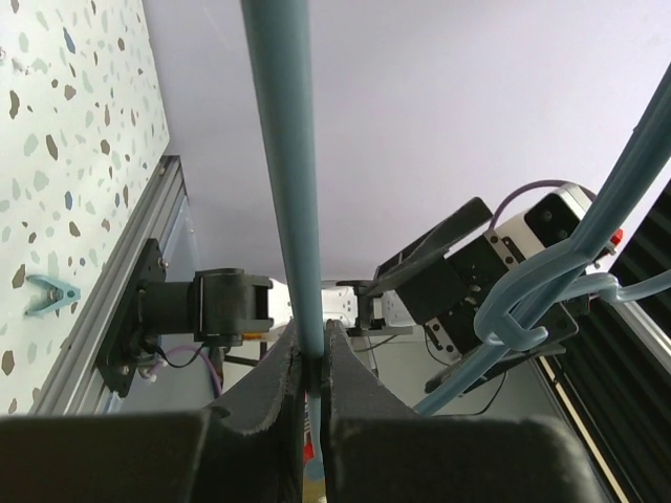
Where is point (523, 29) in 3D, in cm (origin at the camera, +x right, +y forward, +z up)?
(26.8, 59.8, 33.3)

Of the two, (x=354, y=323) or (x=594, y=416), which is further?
(x=594, y=416)

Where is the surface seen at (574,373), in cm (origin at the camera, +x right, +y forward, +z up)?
(159.9, 279.4, -82.0)

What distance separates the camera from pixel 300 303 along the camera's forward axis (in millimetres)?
87

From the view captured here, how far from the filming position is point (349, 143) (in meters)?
0.69

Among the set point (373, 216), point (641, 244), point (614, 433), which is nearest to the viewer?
point (373, 216)

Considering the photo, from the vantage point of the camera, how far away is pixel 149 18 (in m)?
0.55

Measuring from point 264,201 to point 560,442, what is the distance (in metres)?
0.74

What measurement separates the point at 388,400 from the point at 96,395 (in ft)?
1.34

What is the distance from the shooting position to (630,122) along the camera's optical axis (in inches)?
27.86

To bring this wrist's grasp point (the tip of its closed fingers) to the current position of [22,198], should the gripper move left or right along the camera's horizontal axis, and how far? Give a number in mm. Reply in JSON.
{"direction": "left", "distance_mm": 219}

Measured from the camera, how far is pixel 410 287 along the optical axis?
333 mm

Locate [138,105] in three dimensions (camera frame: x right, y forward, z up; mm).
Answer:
(-257, 512, 189)

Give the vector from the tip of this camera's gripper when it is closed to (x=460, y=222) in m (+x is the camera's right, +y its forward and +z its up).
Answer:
(0.099, 0.166, 0.049)

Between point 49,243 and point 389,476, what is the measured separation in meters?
0.37

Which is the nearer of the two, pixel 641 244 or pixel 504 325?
pixel 504 325

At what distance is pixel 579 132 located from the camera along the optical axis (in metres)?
0.71

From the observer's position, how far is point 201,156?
0.68 meters

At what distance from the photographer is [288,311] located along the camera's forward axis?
1.670 ft

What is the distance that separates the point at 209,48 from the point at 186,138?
14.7 centimetres

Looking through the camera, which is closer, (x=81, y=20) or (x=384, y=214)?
(x=81, y=20)

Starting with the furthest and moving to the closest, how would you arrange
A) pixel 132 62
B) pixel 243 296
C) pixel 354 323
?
1. pixel 354 323
2. pixel 132 62
3. pixel 243 296

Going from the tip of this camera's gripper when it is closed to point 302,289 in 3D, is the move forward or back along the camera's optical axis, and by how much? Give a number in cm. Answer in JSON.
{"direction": "back", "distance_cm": 6.5}

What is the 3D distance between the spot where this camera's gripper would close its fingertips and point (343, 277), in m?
0.72

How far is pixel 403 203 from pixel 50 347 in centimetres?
59.2

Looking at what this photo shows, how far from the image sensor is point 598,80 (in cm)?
65.5

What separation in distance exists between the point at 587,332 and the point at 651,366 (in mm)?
479
